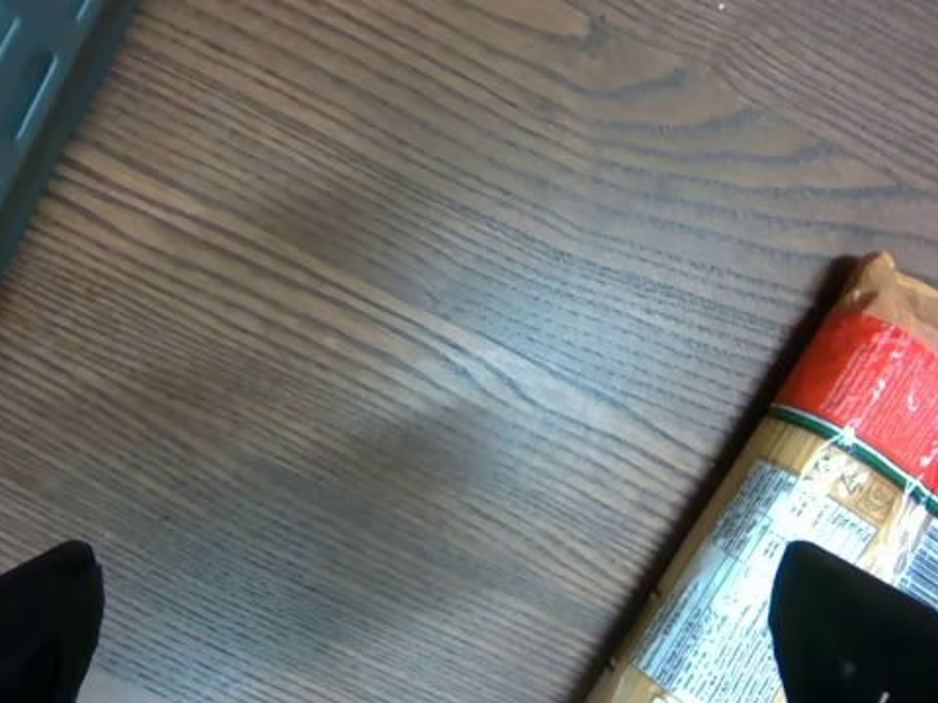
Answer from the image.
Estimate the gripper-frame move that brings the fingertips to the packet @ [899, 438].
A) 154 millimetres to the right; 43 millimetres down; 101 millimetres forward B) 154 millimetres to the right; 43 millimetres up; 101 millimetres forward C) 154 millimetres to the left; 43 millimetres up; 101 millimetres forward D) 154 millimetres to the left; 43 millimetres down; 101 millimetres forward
A

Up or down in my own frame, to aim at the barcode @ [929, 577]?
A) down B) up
A

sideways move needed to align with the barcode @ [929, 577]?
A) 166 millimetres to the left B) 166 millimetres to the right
B

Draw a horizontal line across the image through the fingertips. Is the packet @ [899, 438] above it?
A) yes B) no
A

